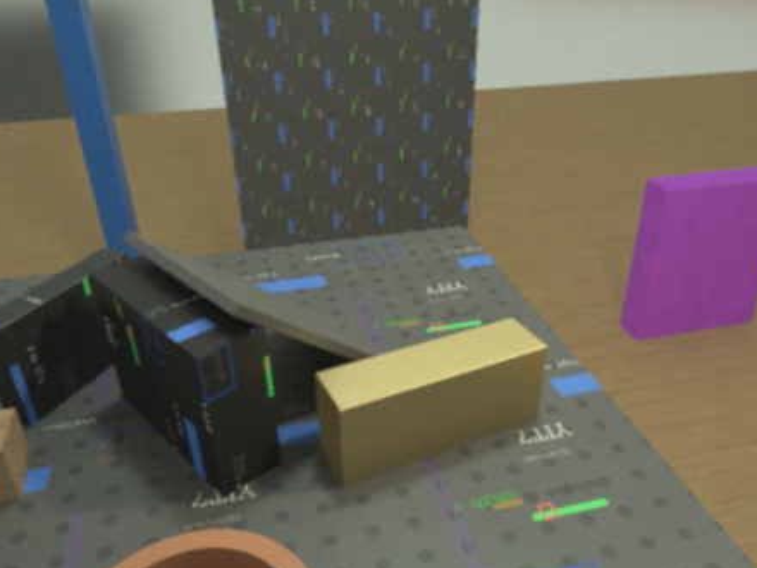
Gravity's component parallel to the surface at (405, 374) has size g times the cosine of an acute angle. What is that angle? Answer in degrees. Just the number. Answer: 90
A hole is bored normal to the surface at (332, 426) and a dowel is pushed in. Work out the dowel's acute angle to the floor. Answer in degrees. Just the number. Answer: 0
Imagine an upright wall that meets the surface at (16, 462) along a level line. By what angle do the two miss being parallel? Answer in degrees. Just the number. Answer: 0
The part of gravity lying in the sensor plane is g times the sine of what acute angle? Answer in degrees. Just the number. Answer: 61
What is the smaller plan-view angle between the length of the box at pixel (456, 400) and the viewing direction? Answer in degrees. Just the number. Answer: 66
